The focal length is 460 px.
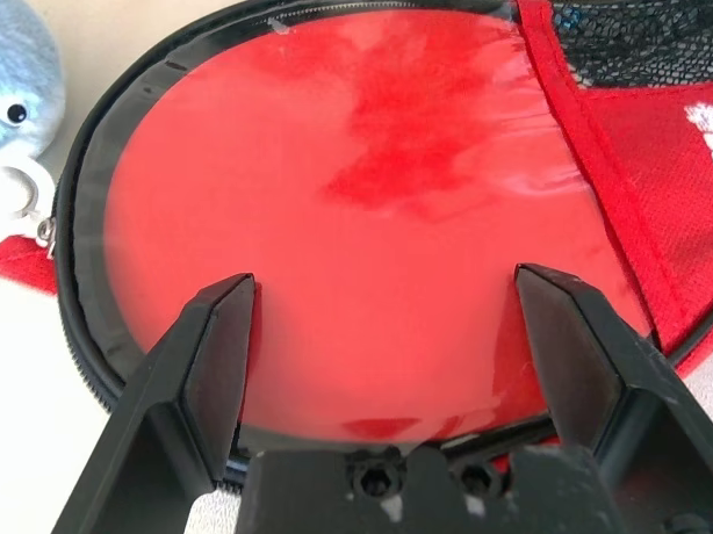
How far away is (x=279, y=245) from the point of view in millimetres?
136

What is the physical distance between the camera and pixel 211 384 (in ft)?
0.291

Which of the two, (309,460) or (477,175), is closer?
(309,460)

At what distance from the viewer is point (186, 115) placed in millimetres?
157

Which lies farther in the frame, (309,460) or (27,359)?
(27,359)

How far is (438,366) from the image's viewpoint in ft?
0.396

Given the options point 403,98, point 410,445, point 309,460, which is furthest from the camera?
point 403,98

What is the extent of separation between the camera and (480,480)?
0.061 m

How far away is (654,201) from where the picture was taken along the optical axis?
0.433 ft

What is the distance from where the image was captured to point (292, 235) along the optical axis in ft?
0.451

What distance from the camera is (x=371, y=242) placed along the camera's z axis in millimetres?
136

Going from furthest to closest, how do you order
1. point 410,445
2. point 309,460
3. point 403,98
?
point 403,98 > point 410,445 > point 309,460

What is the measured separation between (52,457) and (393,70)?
16.0 centimetres

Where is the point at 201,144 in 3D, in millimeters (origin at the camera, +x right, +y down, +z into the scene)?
(-52, -41, 152)

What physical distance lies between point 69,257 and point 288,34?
0.112 m

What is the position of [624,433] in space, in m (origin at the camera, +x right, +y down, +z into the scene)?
(0.044, 0.028, 0.076)

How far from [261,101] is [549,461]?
0.144m

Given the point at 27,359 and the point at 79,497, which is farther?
the point at 27,359

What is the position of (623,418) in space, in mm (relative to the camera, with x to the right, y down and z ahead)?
(44, 25, 75)

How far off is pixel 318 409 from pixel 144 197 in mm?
85

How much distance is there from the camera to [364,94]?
0.161 m

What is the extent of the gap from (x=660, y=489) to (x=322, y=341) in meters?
0.078

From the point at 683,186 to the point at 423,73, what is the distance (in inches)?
3.54
